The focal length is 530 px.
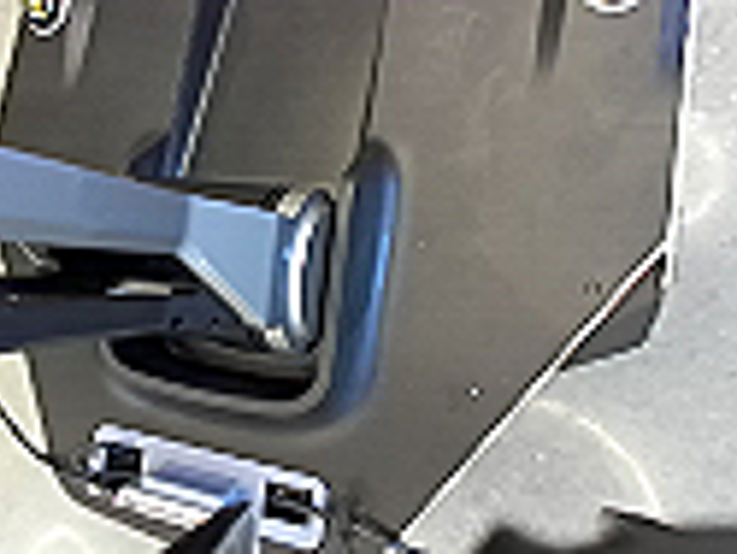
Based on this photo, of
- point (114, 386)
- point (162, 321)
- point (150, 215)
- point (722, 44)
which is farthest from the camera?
point (722, 44)

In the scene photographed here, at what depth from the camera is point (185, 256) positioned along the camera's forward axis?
0.910 ft

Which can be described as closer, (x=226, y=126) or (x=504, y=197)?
(x=504, y=197)

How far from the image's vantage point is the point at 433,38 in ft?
1.390

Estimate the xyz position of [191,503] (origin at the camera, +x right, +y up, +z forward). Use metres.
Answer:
(-0.134, -0.173, 0.401)

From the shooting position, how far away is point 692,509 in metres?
0.615

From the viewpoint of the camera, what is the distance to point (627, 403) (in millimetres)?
640

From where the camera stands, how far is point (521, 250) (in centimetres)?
38.2

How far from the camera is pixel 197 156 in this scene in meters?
0.504

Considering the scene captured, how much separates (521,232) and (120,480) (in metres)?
0.383

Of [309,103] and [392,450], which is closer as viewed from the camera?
[392,450]

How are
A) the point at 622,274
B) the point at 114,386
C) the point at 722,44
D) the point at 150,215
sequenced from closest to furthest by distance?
the point at 150,215
the point at 622,274
the point at 114,386
the point at 722,44

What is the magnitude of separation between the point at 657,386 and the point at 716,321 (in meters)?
0.098

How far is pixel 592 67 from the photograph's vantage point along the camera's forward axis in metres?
0.390

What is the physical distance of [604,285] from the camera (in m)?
0.366

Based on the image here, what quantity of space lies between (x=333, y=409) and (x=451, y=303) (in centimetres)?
11.6

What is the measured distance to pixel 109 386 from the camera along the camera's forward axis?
47.2 centimetres

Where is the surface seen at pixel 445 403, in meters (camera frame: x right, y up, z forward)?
(0.054, -0.090, 0.377)

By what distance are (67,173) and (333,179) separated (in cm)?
26.9

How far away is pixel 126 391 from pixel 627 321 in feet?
1.354

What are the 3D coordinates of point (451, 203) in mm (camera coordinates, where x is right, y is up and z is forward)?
(61, 55, 399)

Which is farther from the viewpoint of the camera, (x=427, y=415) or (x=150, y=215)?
(x=427, y=415)

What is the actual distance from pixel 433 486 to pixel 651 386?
388mm
